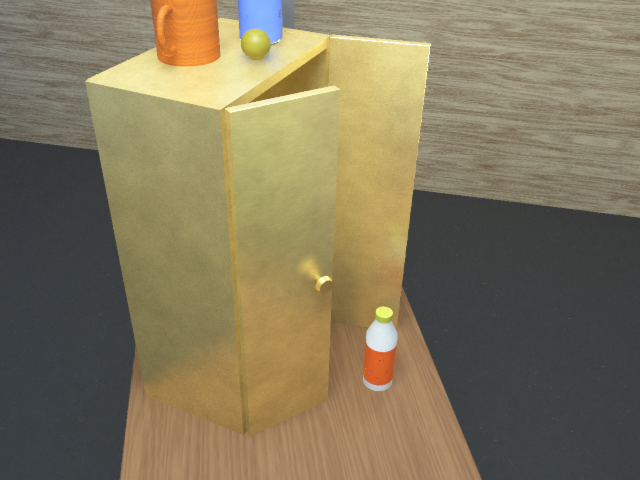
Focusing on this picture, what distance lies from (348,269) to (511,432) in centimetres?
136.9

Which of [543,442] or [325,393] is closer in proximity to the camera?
[325,393]

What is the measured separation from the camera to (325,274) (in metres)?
1.005

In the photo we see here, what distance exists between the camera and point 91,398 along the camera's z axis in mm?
2398

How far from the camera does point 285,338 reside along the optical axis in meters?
1.031

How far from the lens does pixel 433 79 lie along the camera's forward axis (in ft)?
11.002

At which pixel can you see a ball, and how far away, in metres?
(255,44), 0.896 metres

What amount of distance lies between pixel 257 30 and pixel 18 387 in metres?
2.045

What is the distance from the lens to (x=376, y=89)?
1.053m

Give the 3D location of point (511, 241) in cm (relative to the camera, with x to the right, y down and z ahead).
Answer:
(98.5, 0.8, 331.3)

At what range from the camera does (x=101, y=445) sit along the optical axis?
7.304ft

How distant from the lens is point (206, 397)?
1.102 m

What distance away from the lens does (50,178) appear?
12.311ft

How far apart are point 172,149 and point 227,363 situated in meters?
0.369

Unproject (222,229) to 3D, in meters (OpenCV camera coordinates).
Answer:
(-0.133, -0.014, 0.877)

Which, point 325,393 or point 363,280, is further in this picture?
point 363,280

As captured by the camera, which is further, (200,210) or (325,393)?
(325,393)

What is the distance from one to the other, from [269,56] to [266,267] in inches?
12.10
